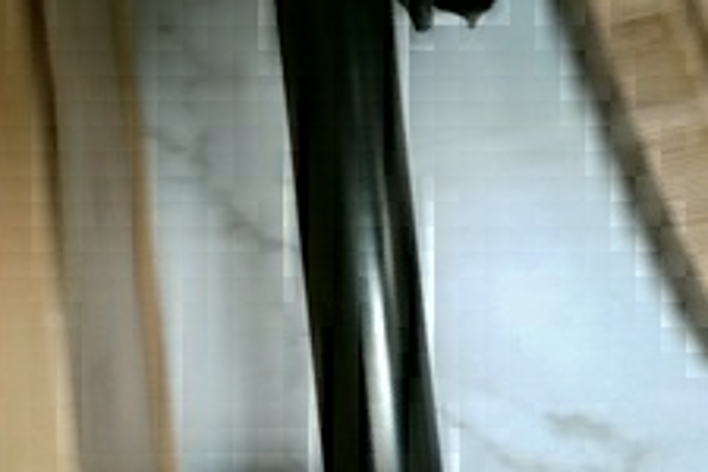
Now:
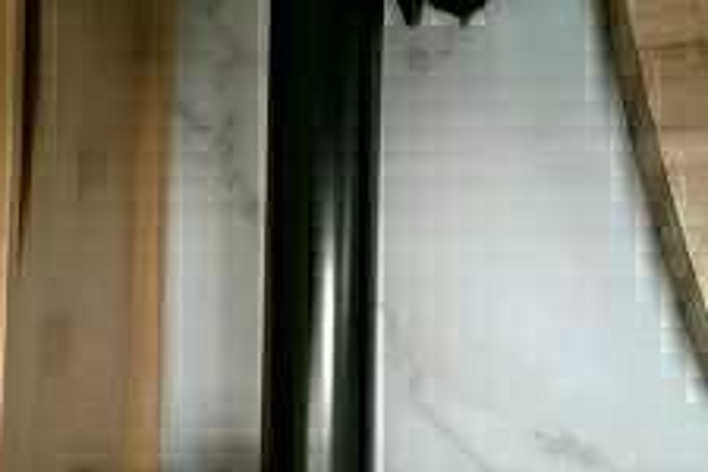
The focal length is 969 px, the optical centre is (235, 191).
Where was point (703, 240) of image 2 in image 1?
[685, 209]
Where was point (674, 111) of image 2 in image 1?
[642, 87]
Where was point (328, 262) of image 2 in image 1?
[359, 279]
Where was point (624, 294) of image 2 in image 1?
[614, 269]
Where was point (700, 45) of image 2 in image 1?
[658, 20]
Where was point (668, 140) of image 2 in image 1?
[640, 115]
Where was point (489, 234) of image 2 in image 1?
[477, 226]
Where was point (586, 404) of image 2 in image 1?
[590, 381]
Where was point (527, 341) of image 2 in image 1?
[526, 327]
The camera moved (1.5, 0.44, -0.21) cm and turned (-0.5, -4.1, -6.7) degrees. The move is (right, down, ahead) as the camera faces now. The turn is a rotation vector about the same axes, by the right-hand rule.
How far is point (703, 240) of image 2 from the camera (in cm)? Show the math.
In image 1: (685, 209)
Lens distortion: small
With the camera's turn undone = (685, 209) rotated by (0.5, 4.1, 6.7) degrees = (767, 260)
Disparity in x = 767 - 703 = 64 px
Pixels from centre = 767 - 235 = 532 px
Depth = (focal length · move right - pixels from centre · move ahead) / disparity = (969 · 1.5 - 532 · (-0.21)) / 64 = (1453.5 - (-111.72)) / 64 = 1565.22 / 64 = 24.5 cm
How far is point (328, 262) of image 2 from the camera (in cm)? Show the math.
In image 1: (359, 279)
Lens distortion: small
With the camera's turn undone = (359, 279) rotated by (0.5, 4.1, 6.7) degrees = (419, 290)
Disparity in x = 419 - 328 = 91 px
Pixels from centre = 419 - 235 = 184 px
Depth = (focal length · move right - pixels from centre · move ahead) / disparity = (969 · 1.5 - 184 · (-0.21)) / 91 = (1453.5 - (-38.64)) / 91 = 1492.14 / 91 = 16.4 cm
